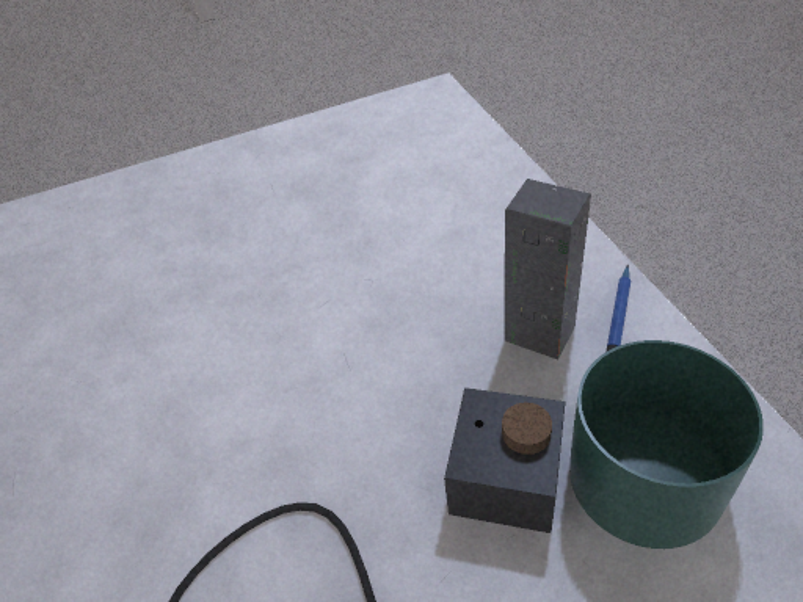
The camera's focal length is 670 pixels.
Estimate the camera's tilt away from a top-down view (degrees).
44
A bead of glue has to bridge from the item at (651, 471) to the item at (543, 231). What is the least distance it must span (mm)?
58
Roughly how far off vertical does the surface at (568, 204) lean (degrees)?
90
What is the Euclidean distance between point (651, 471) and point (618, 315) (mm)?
132
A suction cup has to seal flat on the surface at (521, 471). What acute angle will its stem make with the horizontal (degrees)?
90
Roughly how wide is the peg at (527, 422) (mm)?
30
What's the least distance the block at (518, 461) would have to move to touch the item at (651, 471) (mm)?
6
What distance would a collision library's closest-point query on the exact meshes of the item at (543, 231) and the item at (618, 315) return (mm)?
26
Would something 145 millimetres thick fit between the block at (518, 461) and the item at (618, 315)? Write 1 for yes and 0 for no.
0
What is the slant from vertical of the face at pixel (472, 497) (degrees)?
0
